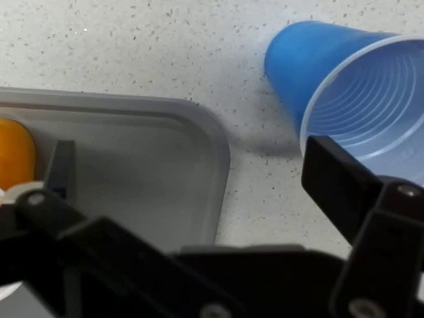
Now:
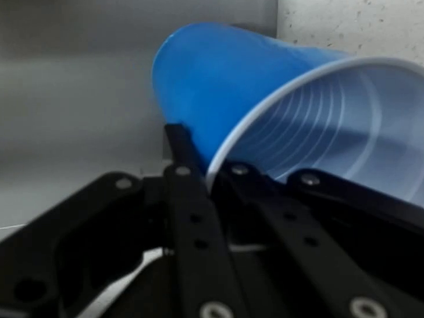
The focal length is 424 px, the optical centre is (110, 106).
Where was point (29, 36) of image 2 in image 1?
hidden
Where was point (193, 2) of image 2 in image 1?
[157, 230]
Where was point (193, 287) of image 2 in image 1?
on the gripper
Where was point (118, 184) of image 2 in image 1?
on the gripper
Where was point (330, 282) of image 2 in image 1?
on the gripper
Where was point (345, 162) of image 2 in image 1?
out of view
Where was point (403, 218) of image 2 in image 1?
on the gripper
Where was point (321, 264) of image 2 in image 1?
on the gripper
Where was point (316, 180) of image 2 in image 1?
on the gripper
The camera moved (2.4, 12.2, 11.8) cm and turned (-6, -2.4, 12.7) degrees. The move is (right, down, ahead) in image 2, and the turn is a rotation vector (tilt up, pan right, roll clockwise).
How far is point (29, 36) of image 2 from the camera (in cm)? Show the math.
Match in image 1: hidden, so can't triangulate
Estimated depth ≈ 26.9 cm
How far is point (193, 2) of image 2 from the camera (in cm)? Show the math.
Match in image 1: (157, 230)
Lens distortion: small
Corrected for the turn = (157, 230) rotated by (6, 2.4, -12.7) degrees = (195, 169)
Disparity in y = 169 − 2 = 167 px
Pixels from centre = 169 − 106 = 63 px
Depth = (focal length × move down − pixels from centre × move ahead) / disparity = (424 × 12.2 − 63 × 11.8) / 167 = (5172.8 − 743.4) / 167 = 4429.4 / 167 = 26.5 cm
